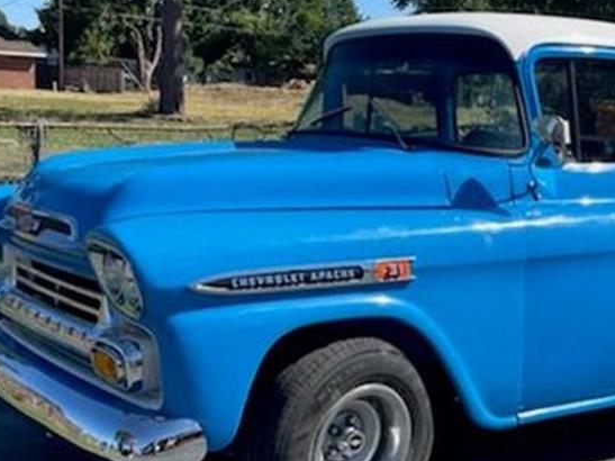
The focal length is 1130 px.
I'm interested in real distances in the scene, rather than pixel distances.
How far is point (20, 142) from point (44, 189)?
47.5 feet

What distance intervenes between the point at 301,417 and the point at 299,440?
0.28ft

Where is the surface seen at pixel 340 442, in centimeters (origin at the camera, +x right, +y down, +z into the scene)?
(12, 81, 430)

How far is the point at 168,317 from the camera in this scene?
12.5ft

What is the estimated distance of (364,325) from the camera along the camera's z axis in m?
4.24

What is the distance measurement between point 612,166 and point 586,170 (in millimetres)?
172

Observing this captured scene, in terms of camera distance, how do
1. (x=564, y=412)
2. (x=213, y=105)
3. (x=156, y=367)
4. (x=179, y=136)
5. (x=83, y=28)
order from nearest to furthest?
(x=156, y=367), (x=564, y=412), (x=179, y=136), (x=213, y=105), (x=83, y=28)

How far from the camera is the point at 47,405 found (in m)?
4.20

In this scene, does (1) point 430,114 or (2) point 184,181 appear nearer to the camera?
(2) point 184,181

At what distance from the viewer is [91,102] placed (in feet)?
150

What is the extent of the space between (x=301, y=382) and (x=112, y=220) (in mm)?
861

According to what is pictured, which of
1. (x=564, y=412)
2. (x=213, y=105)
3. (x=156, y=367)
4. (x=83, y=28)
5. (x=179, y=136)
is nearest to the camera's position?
(x=156, y=367)

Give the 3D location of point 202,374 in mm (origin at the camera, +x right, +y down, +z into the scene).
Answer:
(-344, 482, 3837)

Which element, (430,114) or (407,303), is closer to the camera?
(407,303)

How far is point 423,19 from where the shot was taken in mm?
5260

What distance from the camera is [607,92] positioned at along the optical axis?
512 centimetres

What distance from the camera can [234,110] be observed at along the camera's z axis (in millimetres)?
39758

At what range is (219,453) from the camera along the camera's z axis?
436cm

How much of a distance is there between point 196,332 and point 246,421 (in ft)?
1.53

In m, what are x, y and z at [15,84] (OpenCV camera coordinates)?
(-18.73, -9.39, 76.87)

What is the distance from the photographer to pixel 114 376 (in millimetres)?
4036

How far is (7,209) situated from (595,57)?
266cm

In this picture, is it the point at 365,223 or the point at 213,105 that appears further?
the point at 213,105
